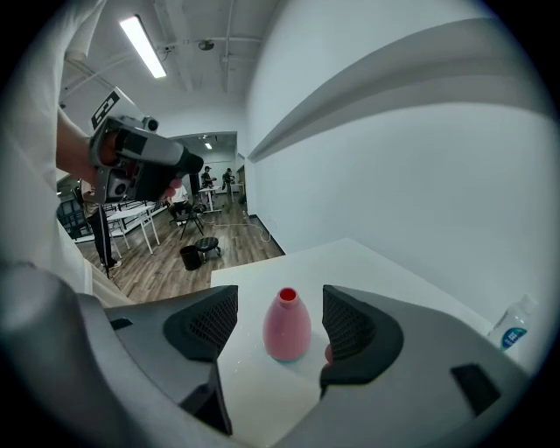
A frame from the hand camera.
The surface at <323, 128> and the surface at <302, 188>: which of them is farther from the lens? The surface at <302, 188>
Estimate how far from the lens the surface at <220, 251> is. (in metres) About 1.94 m
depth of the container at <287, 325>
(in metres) About 0.15 m
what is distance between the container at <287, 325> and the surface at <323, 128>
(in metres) About 0.97 m
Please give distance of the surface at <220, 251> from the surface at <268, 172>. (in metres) About 1.42 m
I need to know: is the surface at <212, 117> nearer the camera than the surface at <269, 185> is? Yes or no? No
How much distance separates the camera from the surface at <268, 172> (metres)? About 1.98 m
